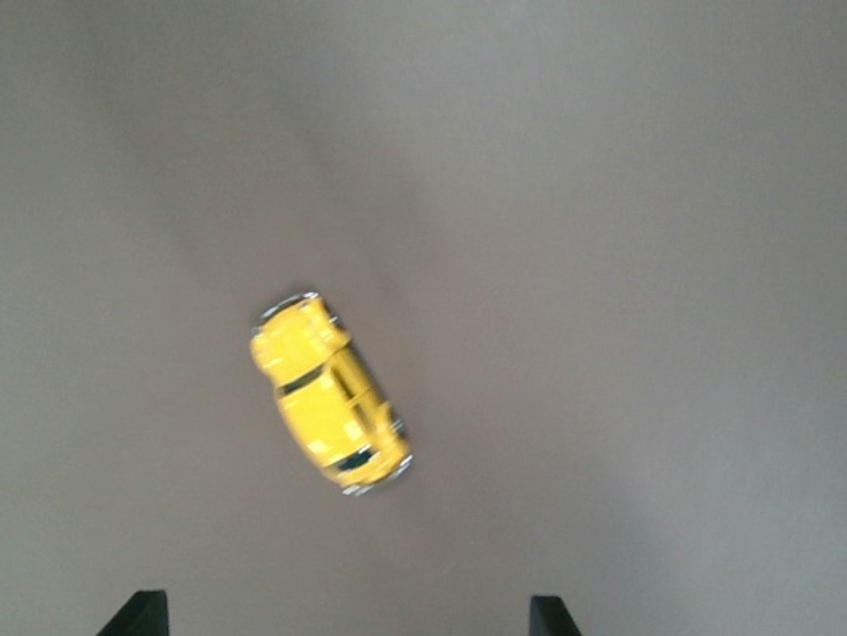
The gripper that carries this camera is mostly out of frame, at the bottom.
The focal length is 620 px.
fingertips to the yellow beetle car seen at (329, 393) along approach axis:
5.8 in
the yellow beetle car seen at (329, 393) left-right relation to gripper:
left
